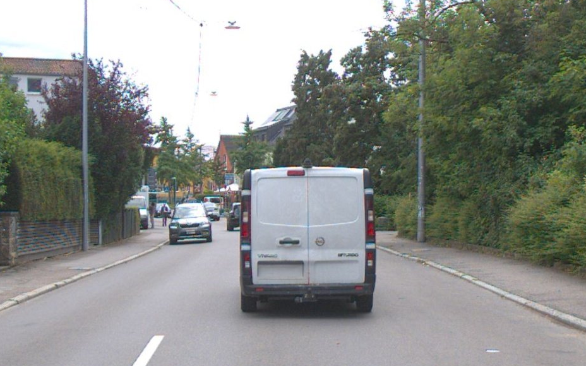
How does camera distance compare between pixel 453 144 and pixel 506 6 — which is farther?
pixel 453 144

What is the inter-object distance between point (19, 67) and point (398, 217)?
28.4 meters

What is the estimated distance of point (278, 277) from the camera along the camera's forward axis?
1321 cm

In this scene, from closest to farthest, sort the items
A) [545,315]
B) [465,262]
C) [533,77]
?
1. [545,315]
2. [465,262]
3. [533,77]

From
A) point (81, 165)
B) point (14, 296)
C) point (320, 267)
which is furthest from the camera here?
point (81, 165)

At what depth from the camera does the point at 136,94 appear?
38.7 metres

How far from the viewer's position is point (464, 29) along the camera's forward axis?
1201 inches

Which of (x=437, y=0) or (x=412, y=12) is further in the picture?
(x=412, y=12)

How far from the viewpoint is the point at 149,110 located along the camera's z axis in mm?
39369

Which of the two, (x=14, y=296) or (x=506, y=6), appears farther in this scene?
(x=506, y=6)

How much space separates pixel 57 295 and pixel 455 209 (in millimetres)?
16825

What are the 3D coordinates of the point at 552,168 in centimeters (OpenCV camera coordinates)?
(622, -33, 2442)

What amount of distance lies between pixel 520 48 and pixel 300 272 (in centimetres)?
1646

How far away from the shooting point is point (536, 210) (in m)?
21.9

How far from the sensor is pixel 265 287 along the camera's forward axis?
13155mm

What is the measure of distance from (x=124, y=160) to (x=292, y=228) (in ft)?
87.0

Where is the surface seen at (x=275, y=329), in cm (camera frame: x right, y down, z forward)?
(-22, 172, 1250)

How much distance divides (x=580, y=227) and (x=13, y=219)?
513 inches

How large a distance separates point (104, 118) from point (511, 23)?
16938mm

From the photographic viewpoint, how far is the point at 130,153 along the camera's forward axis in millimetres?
38829

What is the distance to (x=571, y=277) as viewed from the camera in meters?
19.2

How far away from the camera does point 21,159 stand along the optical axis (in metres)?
25.3

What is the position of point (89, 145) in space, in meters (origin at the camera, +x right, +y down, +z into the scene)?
(-6.69, -1.18, 33.58)
